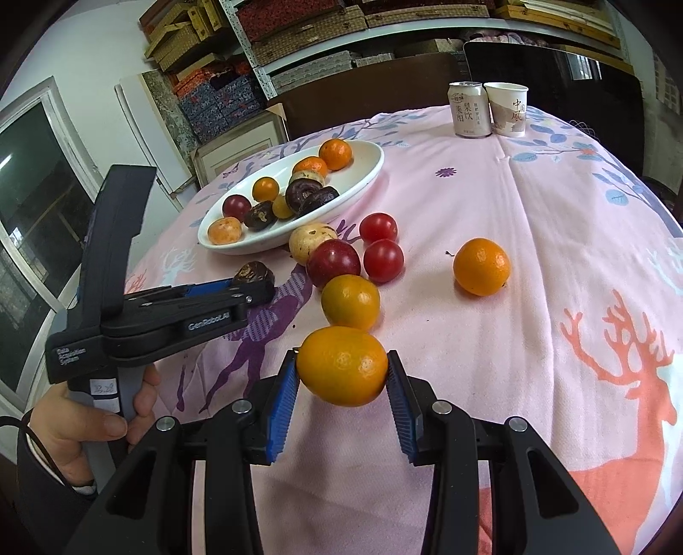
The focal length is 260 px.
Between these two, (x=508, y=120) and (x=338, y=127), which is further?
(x=338, y=127)

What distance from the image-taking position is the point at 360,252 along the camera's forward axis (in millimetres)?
220

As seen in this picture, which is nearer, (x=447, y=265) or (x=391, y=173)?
(x=447, y=265)

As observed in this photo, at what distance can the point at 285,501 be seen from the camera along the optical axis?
107 mm

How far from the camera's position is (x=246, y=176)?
1.713ft

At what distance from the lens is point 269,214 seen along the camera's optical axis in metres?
0.28

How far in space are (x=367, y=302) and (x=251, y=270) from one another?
118mm

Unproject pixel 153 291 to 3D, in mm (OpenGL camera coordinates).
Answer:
(-151, 0, -170)

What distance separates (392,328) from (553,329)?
10.4 cm

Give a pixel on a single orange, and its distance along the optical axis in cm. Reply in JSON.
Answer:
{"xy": [481, 266], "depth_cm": 14.0}

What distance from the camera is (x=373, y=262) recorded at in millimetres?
180

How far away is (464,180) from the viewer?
24.6cm

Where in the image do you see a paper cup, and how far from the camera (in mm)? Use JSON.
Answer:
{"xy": [508, 108], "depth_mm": 257}

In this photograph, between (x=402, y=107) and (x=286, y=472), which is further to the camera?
(x=402, y=107)

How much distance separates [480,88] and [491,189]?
0.687 feet

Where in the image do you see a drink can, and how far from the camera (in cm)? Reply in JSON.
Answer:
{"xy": [471, 109], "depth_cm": 28.7}

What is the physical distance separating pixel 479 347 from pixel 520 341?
2.6 cm

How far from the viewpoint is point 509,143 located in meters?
0.27

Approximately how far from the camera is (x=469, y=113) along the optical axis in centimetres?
29.4

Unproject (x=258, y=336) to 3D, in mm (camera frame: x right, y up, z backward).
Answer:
(-66, -35, -196)
